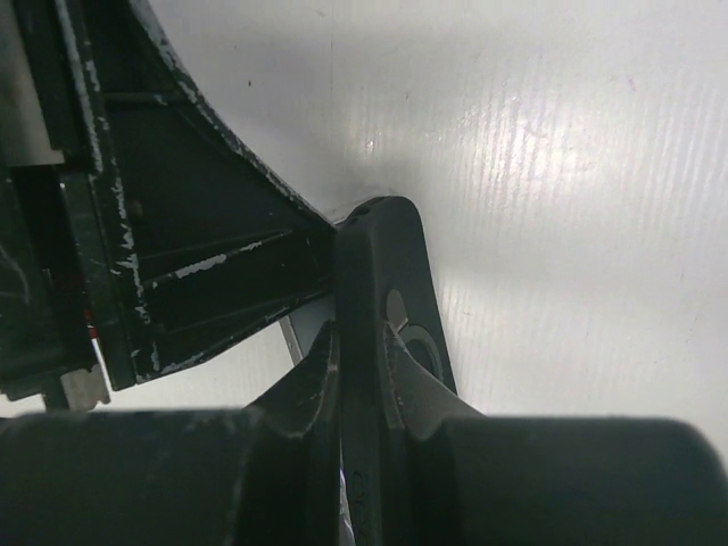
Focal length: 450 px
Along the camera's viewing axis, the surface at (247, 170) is 11.4 cm out.
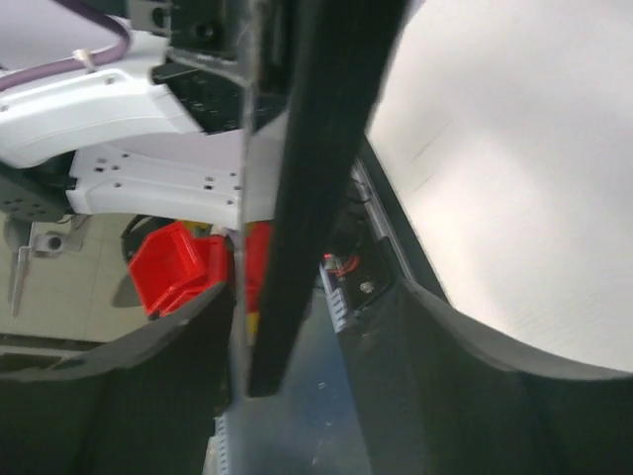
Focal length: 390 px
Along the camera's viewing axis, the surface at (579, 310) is 29.1 cm out.
